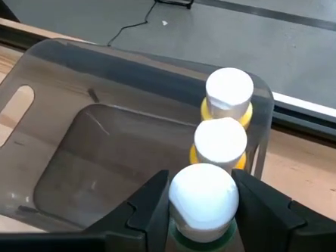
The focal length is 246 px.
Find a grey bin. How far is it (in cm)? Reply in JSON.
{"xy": [70, 152], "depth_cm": 24.6}
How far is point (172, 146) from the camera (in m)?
0.239
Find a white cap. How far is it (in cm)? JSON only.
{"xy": [202, 198], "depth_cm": 8.9}
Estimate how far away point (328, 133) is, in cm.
21.6
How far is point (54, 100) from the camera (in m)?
0.277
